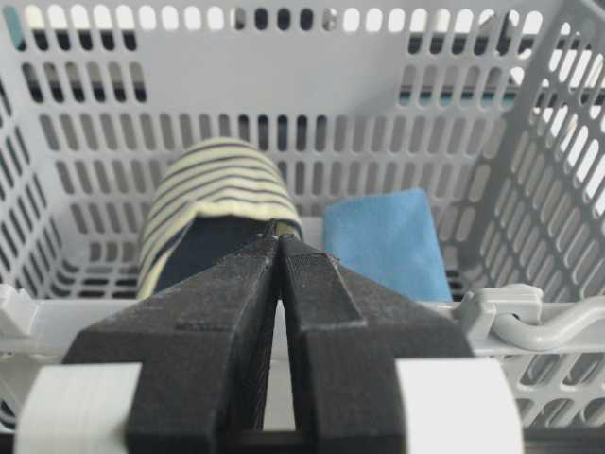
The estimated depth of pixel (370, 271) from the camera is 399 millimetres.
